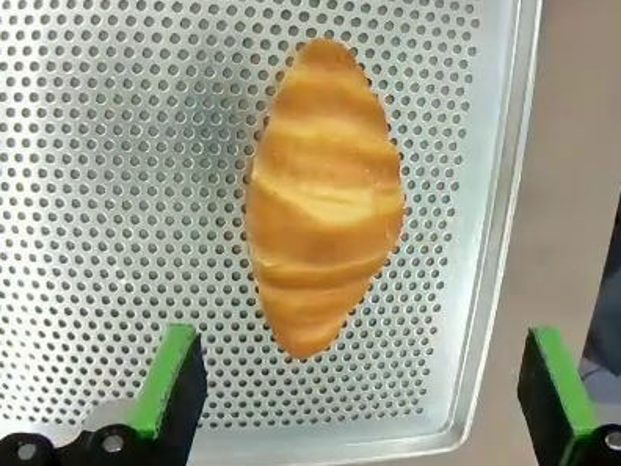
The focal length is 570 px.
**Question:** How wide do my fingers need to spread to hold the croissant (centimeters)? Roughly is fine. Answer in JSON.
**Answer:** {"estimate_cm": 7}

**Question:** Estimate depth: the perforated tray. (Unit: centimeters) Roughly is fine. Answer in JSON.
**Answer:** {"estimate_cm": 22}

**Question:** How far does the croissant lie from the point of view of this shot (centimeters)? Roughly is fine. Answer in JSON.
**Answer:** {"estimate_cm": 22}

